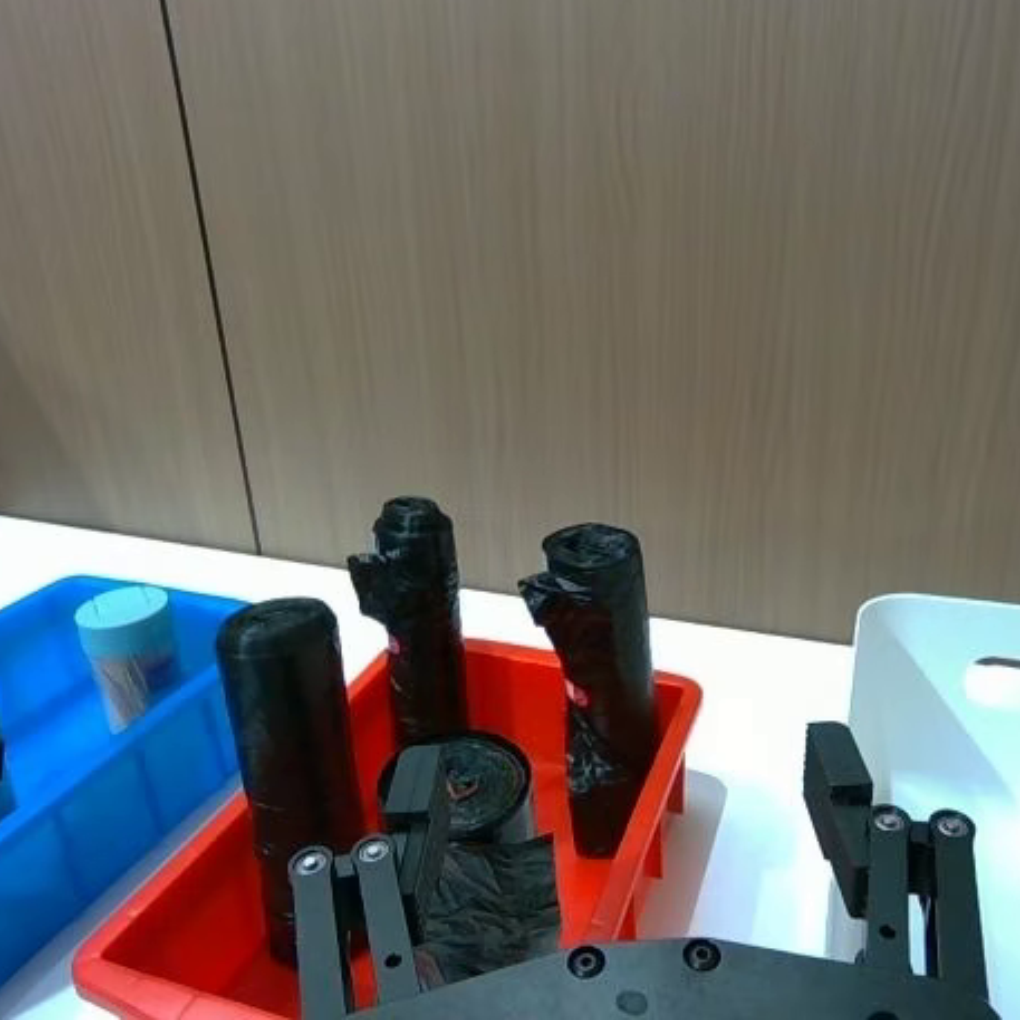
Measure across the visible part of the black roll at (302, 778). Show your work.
Actual span ≈ 4.1 cm
Opposite edges: (245, 786), (353, 771)
Apparent span = sqrt((353 - 245)^2 + (786 - 771)^2) = 109 px
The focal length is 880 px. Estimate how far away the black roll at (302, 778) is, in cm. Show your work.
Distance from the camera = focal length * actual span / apparent span = 880 * 4.1 / 109 = 33.1 cm
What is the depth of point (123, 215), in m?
0.676
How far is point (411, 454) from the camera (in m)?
0.678
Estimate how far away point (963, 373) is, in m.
0.540
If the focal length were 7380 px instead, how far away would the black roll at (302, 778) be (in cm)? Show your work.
Distance from the camera = focal length * actual span / apparent span = 7380 * 4.1 / 109 = 277.6 cm
